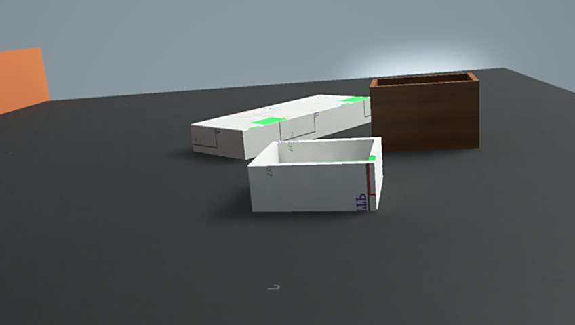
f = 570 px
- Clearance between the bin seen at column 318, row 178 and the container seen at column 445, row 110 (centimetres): 8.0
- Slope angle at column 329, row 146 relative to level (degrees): 90
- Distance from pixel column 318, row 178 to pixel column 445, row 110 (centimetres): 17.1
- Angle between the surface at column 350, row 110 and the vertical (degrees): 0
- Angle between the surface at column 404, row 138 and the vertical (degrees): 0
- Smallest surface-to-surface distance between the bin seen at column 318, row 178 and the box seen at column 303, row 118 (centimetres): 7.7
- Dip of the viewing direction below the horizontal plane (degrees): 14
